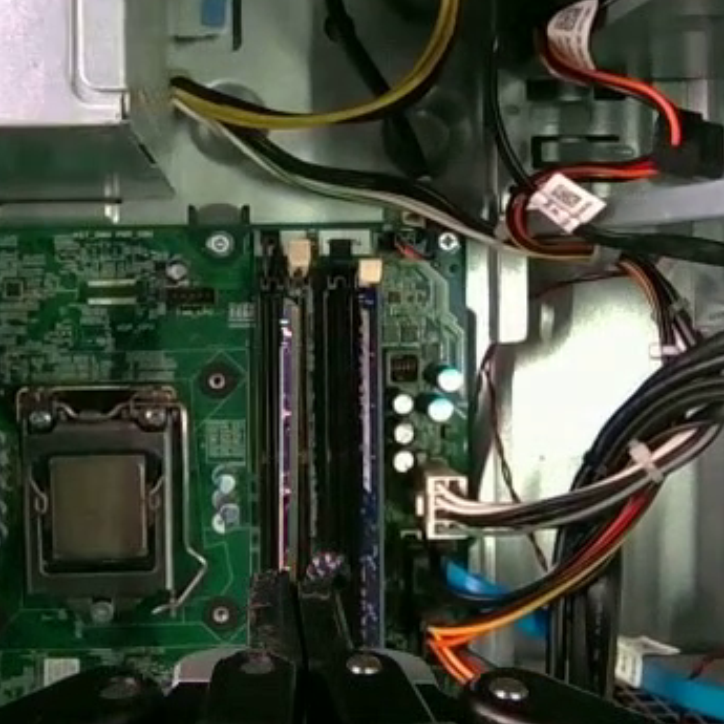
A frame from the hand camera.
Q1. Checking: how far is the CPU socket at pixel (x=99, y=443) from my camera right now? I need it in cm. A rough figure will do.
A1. The CPU socket at pixel (x=99, y=443) sits about 26 cm away.

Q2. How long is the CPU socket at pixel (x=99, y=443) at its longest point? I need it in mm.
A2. My estimate is 66 mm.

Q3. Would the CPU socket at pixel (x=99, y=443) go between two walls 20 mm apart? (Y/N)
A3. N

